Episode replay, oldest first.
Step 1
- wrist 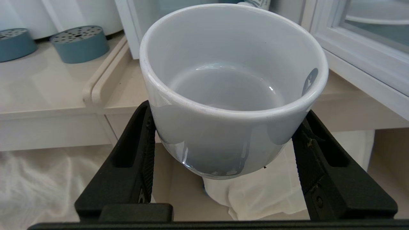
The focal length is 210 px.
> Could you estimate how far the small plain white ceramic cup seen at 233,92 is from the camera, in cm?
13.1 centimetres
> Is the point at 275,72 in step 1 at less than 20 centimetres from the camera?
Yep
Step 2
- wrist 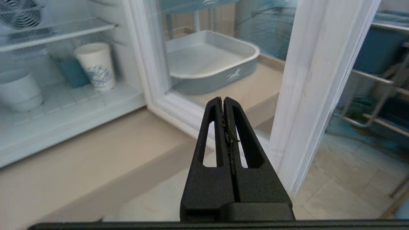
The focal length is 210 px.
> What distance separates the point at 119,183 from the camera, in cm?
38.7 centimetres
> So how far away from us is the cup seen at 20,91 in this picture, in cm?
43.3 centimetres
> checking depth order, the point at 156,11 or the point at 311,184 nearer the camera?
The point at 156,11
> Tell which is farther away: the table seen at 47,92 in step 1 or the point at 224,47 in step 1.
The table seen at 47,92 in step 1
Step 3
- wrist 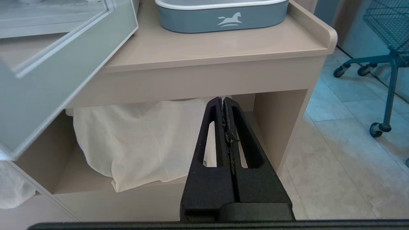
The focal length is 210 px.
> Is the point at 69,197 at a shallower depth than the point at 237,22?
Nope
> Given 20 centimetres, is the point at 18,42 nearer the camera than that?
Nope
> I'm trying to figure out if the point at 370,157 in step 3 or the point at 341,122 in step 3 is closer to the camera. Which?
The point at 370,157 in step 3
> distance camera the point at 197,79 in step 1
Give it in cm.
13.0 centimetres
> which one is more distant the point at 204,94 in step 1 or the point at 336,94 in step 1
The point at 336,94 in step 1
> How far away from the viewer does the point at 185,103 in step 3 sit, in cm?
59.8 centimetres
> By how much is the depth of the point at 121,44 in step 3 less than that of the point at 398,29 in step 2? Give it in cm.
72.5 centimetres
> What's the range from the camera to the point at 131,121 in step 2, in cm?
50.3 centimetres
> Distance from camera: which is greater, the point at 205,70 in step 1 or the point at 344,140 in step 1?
The point at 344,140 in step 1
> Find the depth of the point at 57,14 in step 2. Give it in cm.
49.9 centimetres
